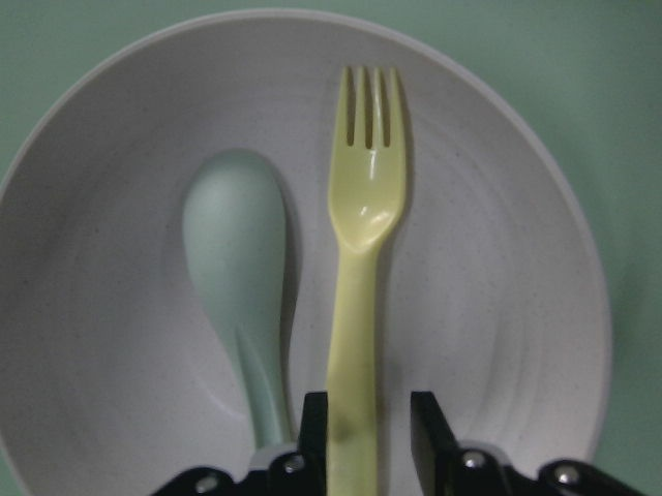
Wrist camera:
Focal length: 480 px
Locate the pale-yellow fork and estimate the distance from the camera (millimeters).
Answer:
[358, 259], 156 mm
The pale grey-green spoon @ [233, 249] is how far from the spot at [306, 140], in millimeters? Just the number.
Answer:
44
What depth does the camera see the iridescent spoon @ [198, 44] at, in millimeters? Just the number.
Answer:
not visible
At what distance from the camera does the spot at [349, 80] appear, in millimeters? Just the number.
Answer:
149
